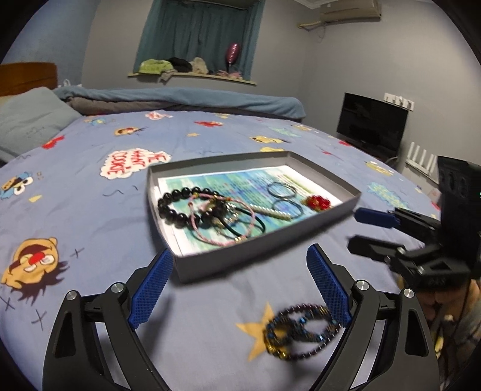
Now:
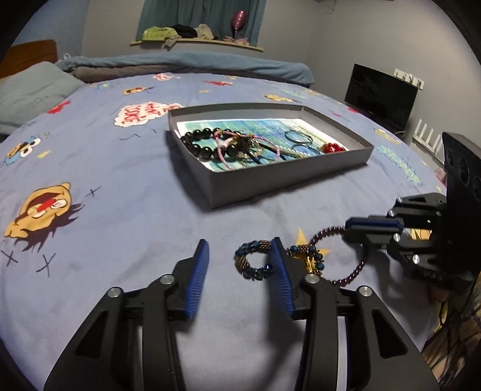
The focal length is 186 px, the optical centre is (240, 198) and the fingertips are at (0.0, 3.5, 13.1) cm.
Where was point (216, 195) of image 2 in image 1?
[184, 273]
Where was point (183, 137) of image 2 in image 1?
[161, 200]
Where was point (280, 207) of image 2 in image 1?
[249, 282]
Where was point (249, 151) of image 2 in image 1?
[223, 217]
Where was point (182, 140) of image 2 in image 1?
[159, 205]
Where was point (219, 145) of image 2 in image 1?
[193, 213]
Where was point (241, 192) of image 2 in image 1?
[211, 268]
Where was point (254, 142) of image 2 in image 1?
[229, 206]
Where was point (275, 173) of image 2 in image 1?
[244, 248]
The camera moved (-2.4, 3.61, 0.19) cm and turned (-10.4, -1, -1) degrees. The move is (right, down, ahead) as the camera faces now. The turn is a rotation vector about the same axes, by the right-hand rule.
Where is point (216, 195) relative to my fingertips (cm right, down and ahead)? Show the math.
Match in image 1: (184, 273)
Lens distortion: too large to triangulate
Depth by eye: about 14.1 cm
Right of the camera = (x - centre x) * depth / focal length = (216 - 240) * 14.1 / 186 = -1.8 cm
Down from the camera = (y - centre y) * depth / focal length = (195 - 198) * 14.1 / 186 = -0.2 cm
Offset = (right, down, depth) - fingertips = (-1.8, -0.2, 14.1) - (0.0, 3.5, 13.1) = (-1.8, -3.7, 1.0) cm
Would the fingertips close on that exact spot? no
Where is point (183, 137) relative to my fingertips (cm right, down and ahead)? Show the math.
Match in image 1: (161, 200)
Lens distortion: too large to triangulate
Depth by eye: about 21.2 cm
Right of the camera: about -7.0 cm
Down from the camera: about -7.5 cm
Offset = (right, down, depth) - fingertips = (-7.0, -7.5, 21.2) - (0.0, 3.5, 13.1) = (-7.0, -11.0, 8.1) cm
Would the fingertips close on that exact spot? no
